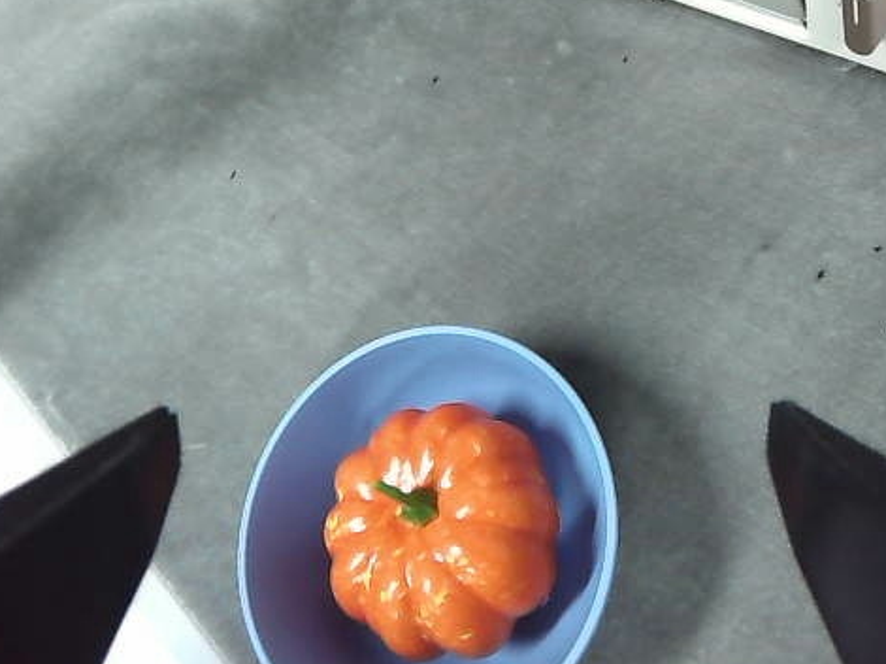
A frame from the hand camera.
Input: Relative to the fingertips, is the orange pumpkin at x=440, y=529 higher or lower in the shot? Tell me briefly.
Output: The orange pumpkin at x=440, y=529 is lower in the shot.
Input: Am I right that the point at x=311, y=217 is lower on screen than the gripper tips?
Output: No.
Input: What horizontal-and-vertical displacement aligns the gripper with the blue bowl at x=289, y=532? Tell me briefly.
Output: That's 6.7 centimeters left and 14.4 centimeters down.
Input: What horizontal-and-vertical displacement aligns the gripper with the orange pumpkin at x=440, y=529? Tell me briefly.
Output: That's 1.1 centimeters left and 11.6 centimeters down.
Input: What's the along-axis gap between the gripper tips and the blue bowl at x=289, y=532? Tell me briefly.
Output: 14.6 centimeters more.
